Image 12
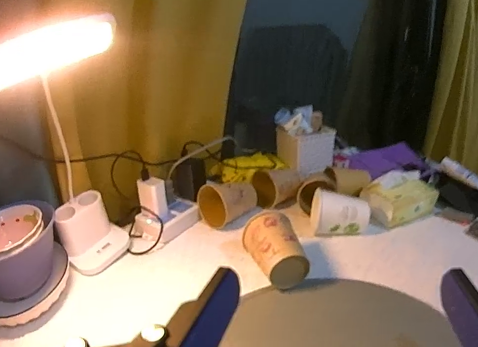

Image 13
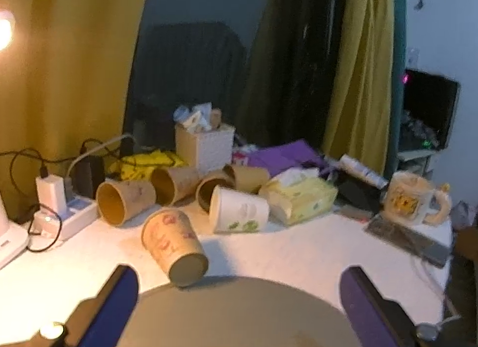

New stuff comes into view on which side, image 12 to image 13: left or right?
right

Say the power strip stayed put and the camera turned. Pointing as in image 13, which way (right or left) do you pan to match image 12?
left

